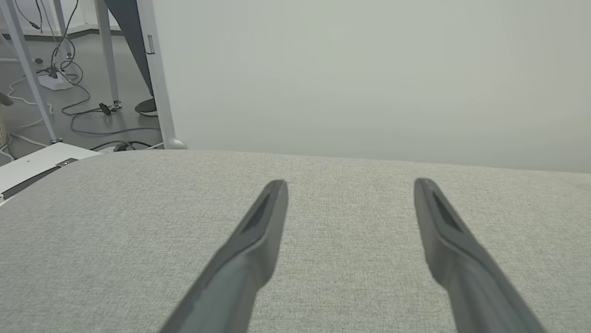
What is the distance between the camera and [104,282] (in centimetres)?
24.7

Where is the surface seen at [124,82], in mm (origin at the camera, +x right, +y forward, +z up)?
(-889, 1772, 440)

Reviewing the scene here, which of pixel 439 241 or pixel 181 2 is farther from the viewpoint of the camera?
pixel 181 2

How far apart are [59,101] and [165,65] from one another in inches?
50.39

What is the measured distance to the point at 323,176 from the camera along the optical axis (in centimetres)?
37.3

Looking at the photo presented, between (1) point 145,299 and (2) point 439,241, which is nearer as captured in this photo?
(2) point 439,241

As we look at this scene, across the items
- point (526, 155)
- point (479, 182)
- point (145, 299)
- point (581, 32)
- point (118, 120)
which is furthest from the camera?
point (118, 120)

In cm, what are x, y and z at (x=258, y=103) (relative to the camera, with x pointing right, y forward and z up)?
(-6.5, 59.2, 11.5)

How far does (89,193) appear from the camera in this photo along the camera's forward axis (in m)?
0.351

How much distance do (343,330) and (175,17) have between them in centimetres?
53.8

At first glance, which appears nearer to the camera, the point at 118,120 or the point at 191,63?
the point at 191,63

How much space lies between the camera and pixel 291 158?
41.9 cm

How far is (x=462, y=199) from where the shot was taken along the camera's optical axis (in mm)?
326

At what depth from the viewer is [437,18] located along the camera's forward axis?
0.472 metres

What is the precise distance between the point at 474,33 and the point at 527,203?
297 millimetres

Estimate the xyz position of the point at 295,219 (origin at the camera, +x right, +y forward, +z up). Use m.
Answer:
(0.000, 0.301, -0.049)

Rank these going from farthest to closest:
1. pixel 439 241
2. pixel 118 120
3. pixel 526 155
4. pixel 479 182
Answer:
pixel 118 120 > pixel 526 155 > pixel 479 182 > pixel 439 241

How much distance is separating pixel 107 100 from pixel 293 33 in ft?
4.465

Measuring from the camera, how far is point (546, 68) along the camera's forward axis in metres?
0.477

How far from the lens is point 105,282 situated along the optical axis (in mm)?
247

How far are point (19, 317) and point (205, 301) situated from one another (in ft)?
0.781

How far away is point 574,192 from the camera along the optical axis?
346mm

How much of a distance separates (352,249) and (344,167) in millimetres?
149
